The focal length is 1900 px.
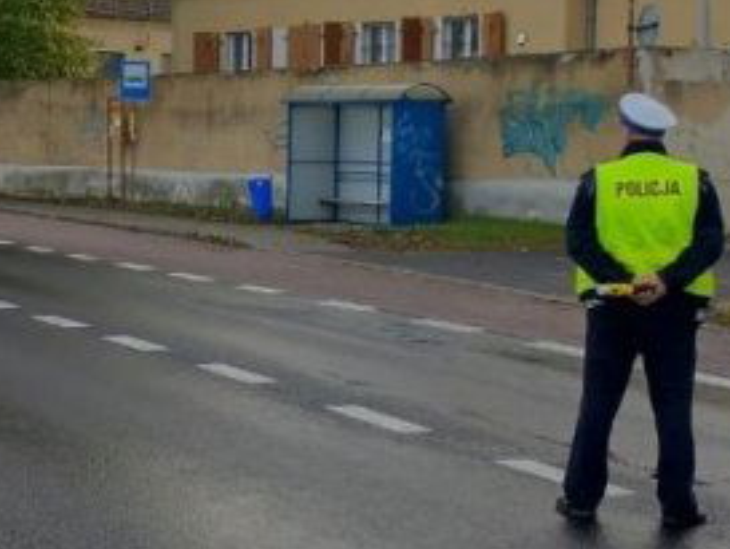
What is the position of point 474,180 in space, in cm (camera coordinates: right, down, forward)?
(168, -147, 3009)

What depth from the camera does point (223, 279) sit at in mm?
22208

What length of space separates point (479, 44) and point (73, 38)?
13.2 meters

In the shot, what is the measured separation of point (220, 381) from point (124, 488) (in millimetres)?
4119

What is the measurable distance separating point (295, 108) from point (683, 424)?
2311 centimetres

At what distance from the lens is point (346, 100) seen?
30513 millimetres

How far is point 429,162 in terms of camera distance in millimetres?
29892

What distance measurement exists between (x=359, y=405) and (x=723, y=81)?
52.8ft

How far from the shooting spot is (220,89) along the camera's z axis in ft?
114

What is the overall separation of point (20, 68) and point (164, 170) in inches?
307

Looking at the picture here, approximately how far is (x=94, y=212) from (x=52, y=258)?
32.5ft

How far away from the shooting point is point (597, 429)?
8.71 metres

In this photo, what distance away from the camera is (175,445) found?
10.5 meters

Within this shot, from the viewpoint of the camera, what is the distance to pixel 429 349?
1553 centimetres

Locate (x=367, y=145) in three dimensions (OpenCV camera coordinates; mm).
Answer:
(23, -2038, 30347)

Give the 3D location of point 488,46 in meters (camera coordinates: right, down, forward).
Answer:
(2.36, -4.42, 37.42)

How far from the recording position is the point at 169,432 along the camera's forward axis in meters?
11.0

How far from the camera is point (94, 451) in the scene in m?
10.2
